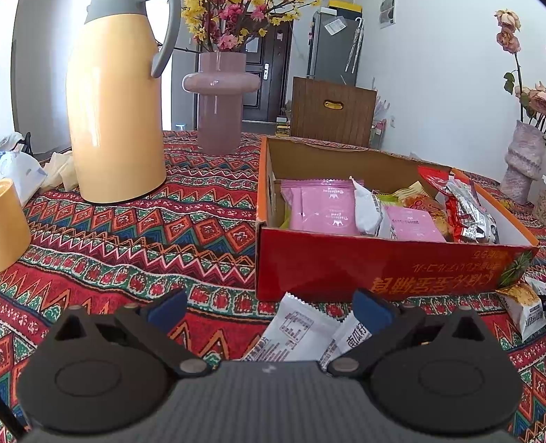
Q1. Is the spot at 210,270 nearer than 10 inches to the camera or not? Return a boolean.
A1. True

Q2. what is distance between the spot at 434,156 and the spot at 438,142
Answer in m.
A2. 0.086 meters.

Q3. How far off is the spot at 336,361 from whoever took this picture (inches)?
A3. 2.4 inches.

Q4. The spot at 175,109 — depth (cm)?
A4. 252.1 centimeters.

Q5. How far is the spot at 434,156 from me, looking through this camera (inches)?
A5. 47.9 inches.

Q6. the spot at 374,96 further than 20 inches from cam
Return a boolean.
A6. True

